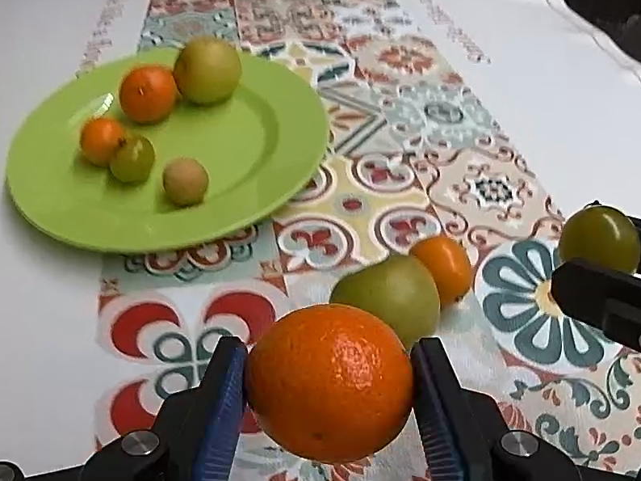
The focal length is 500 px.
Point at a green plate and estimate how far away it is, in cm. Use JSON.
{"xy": [245, 152], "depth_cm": 31.6}
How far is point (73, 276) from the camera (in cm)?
24.4
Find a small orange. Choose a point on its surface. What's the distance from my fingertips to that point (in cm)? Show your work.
Where the fingertips would meet: pixel (327, 354), depth ≈ 13.1 cm
Small orange: pixel (444, 268), depth ≈ 23.6 cm
Ahead = object depth − fingertip depth = 23.6 − 13.1 = 10.5 cm
Right of the fingertips ≈ 5.6 cm
Down from the fingertips ≈ -1.4 cm
Straight-line distance = √(ahead² + right² + down²) = √(10.5² + 5.6² + (-1.4)²) = 12.0 cm
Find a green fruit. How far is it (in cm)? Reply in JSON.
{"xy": [390, 297], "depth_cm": 20.3}
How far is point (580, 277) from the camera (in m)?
0.130
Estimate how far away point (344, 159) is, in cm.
32.8
